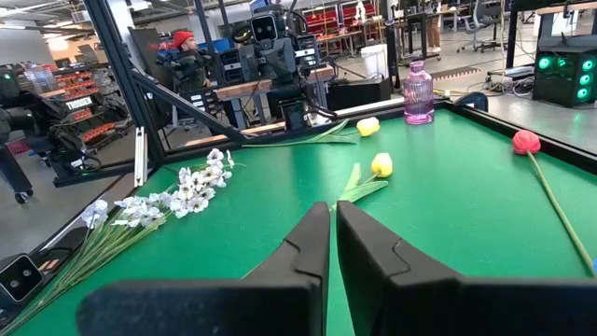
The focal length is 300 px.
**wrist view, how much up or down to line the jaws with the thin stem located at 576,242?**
11.3 centimetres down

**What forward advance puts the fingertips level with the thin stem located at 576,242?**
14.7 centimetres

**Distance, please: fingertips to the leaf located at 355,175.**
39.2 centimetres

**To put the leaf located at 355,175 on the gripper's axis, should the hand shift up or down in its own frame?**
down

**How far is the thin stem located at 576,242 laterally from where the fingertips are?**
25.7 centimetres right

